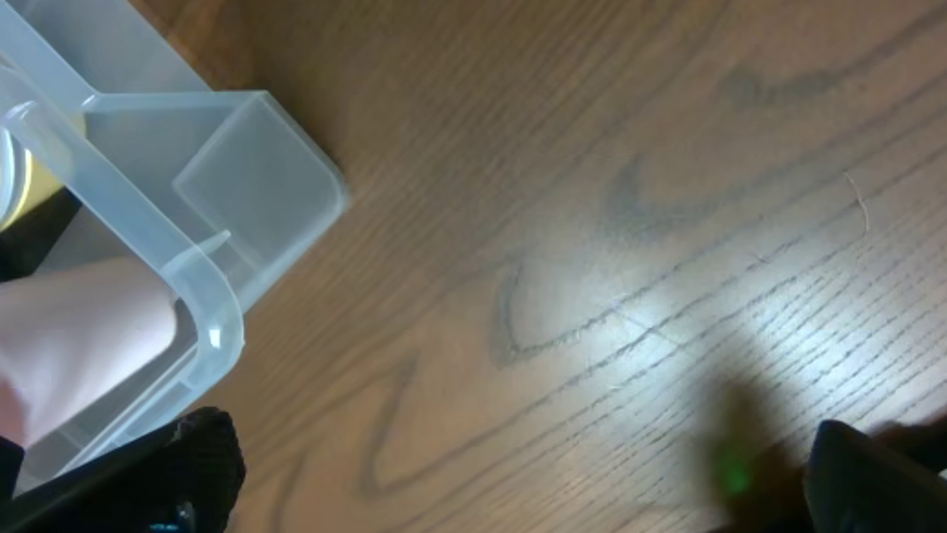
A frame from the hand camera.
1. The container at column 204, row 184 is to the right of the end effector, true?
No
2. Ignoring left-right and up-down, how far ahead of the fingers along the tool axis is the container at column 204, row 184, in millimetres?
217 millimetres
